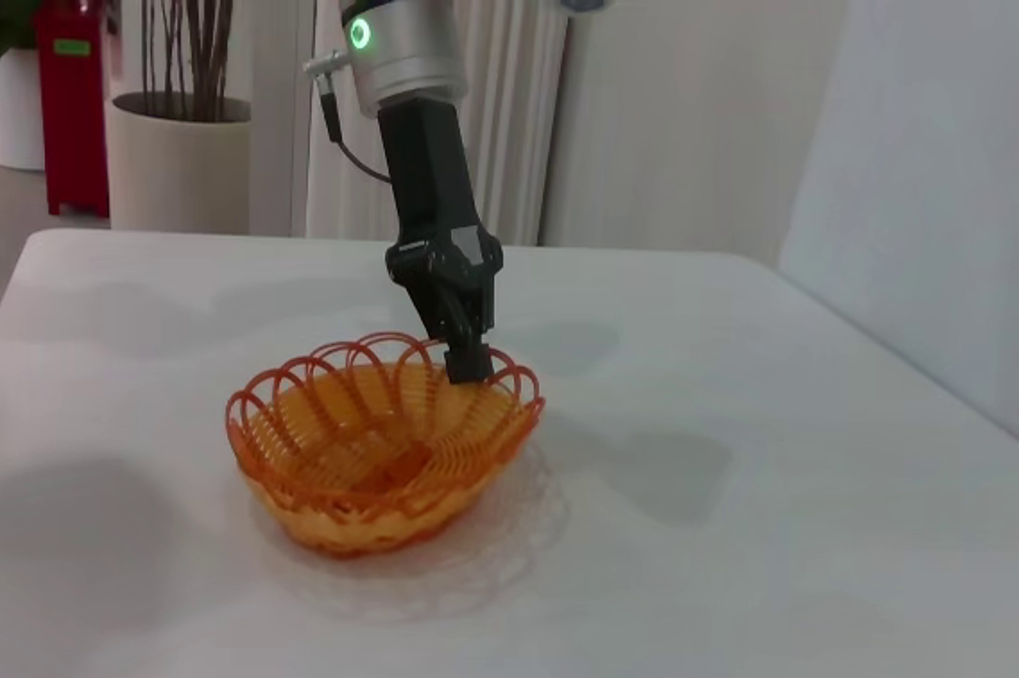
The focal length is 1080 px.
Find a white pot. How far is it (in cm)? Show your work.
Pixel: (9, 81)
Endpoints: (7, 54), (14, 166)
Span in pixels = √((14 - 7)² + (166 - 54)²) = 112 px
True span ≈ 33.6 cm
Depth = focal length · true span / span in pixels = 1080 · 33.6 / 112 = 324.0 cm
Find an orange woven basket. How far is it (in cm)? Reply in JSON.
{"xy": [364, 451], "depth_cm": 53.5}
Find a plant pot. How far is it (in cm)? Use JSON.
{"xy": [178, 174], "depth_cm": 219.4}
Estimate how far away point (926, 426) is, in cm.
65.6
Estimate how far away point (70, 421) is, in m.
0.55
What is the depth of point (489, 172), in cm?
185.0
